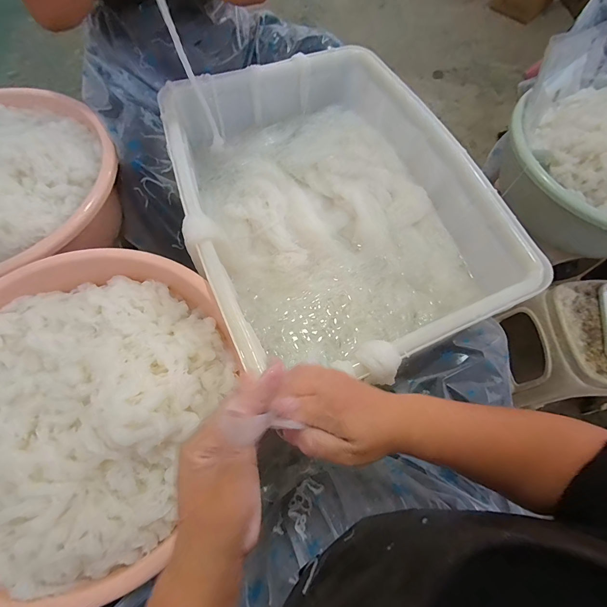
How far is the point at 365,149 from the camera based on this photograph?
2.433 ft

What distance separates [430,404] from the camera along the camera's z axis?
1.037 feet

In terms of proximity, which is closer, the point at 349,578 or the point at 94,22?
the point at 349,578

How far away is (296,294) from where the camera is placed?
59.3 cm

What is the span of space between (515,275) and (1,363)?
80.5 centimetres

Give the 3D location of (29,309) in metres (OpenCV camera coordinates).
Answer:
(-0.420, 0.009, 0.498)

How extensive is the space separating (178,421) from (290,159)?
0.60m

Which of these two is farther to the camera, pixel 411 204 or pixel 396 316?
pixel 411 204

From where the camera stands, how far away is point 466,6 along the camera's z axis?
1.57m

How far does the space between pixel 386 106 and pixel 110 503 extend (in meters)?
0.88

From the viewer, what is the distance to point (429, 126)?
25.42 inches

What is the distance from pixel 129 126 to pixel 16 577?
699 mm

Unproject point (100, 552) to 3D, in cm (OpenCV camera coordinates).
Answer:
(-23.4, 28.8, 37.5)

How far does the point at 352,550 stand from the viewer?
271mm

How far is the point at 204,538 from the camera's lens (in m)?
0.21

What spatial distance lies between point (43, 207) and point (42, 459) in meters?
0.38

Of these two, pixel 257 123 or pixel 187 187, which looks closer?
pixel 187 187

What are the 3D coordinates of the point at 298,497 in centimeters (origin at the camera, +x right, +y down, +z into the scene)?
(-0.7, 28.5, 47.6)

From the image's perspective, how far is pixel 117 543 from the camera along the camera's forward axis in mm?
381

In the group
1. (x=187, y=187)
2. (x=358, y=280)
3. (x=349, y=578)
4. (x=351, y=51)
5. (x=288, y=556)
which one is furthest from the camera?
(x=351, y=51)

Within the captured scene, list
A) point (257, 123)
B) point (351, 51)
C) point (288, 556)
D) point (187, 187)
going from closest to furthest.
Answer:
point (288, 556) < point (187, 187) < point (351, 51) < point (257, 123)

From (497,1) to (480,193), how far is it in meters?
1.72

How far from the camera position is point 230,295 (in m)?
0.48
